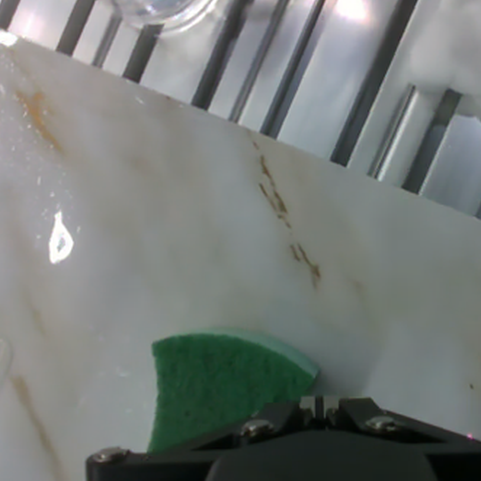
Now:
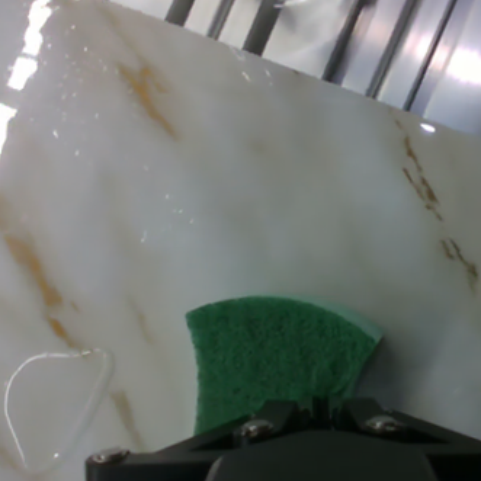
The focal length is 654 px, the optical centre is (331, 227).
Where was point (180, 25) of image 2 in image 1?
[69, 54]
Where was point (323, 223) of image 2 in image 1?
[192, 230]
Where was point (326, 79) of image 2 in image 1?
[196, 104]
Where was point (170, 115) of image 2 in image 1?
[61, 136]
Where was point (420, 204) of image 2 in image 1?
[273, 214]
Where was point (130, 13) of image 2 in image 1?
[26, 44]
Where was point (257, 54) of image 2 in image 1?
[136, 81]
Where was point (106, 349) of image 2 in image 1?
[7, 338]
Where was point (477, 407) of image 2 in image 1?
[318, 384]
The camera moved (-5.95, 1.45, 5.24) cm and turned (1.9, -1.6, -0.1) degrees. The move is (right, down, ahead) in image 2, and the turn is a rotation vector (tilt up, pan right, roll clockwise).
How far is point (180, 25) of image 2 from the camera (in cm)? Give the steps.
Same point in image 1: (69, 54)
Lens distortion: small
With the camera's turn undone = (69, 54) rotated by (-1.9, 1.6, 0.1) degrees = (92, 78)
Shift in x = 92 - 180 = -88 px
Pixels from centre = 92 - 331 = -239 px
Depth = (focal length × move right - pixels from centre × move ahead) / shift = (654 × (-5.95) - (-239) × 5.24) / (-88) = (-3891.3 - (-1252.36)) / (-88) = -2638.94 / (-88) = 30.0 cm
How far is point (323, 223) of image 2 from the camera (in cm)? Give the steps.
Same point in image 1: (192, 230)
Lens distortion: small
With the camera's turn undone = (192, 230) rotated by (-1.9, 1.6, 0.1) degrees = (211, 251)
Shift in x = 211 - 323 = -112 px
Pixels from centre = 211 - 331 = -120 px
Depth = (focal length × move right - pixels from centre × move ahead) / shift = (654 × (-5.95) - (-120) × 5.24) / (-112) = (-3891.3 - (-628.8)) / (-112) = -3262.5 / (-112) = 29.1 cm
